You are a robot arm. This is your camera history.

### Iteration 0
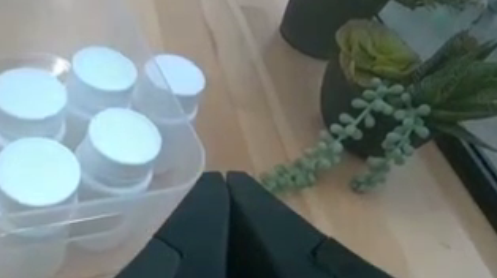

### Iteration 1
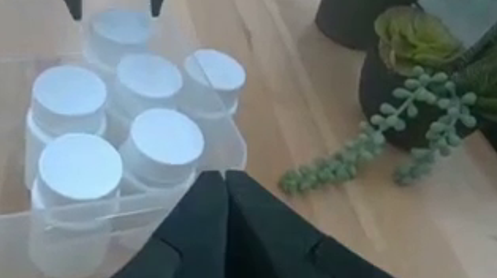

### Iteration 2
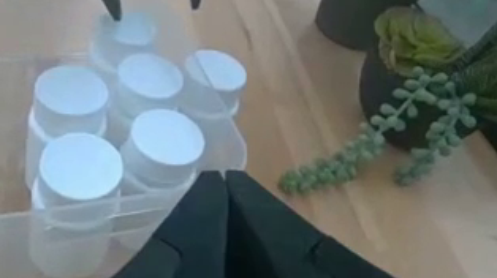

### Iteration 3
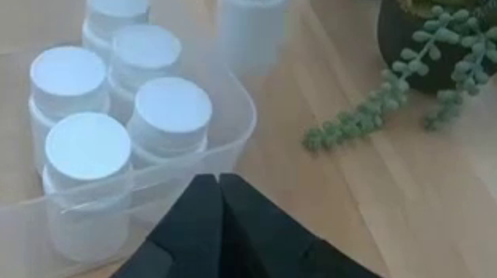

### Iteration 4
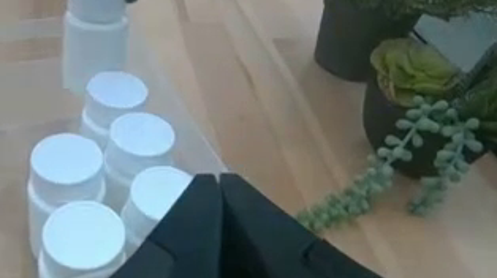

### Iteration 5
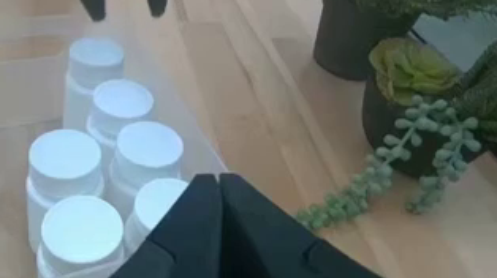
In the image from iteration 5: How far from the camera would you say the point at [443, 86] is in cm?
38.2
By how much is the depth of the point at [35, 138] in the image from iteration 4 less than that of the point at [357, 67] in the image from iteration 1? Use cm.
13.2
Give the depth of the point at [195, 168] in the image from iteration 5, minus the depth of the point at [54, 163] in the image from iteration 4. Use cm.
4.1
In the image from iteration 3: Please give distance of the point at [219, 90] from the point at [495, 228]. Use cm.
19.1
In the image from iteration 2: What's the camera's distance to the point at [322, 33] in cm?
50.6
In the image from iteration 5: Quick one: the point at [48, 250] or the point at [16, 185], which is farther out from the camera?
point at [16, 185]
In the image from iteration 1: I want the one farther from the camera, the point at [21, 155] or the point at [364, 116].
point at [364, 116]
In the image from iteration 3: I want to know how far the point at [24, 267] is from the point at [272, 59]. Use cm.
18.4
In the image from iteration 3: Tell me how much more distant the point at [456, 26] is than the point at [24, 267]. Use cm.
14.0
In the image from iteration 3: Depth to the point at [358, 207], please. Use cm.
31.5
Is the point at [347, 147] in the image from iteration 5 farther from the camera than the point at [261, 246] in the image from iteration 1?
yes
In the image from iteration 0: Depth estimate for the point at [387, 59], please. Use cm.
39.3
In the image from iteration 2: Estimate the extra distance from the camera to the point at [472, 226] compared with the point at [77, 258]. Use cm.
16.3
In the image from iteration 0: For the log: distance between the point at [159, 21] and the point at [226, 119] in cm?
12.5
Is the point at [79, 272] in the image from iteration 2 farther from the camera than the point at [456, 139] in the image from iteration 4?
no
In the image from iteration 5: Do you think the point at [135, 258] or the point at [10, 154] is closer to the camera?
point at [135, 258]
